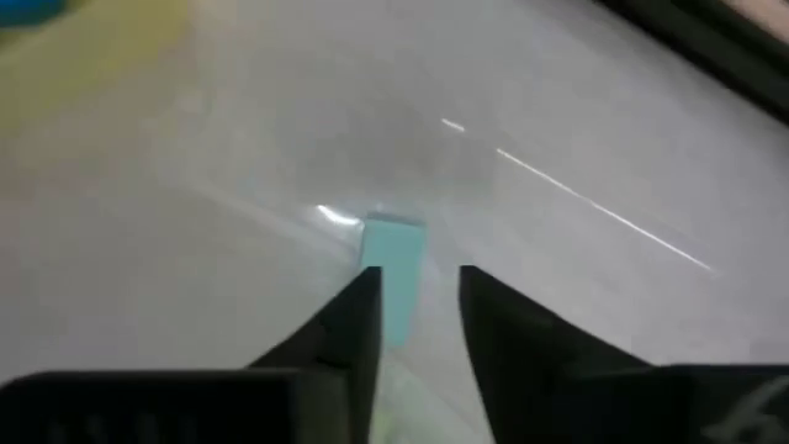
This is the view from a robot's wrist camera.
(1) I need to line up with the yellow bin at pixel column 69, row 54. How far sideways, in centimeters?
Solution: left: 17.0 centimeters
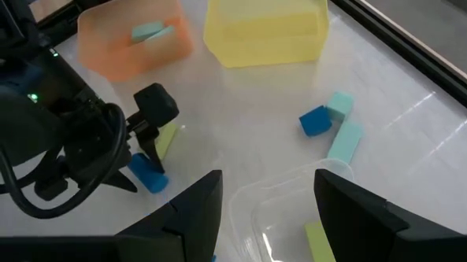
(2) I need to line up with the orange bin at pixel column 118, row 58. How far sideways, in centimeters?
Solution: left: 23.4 centimeters
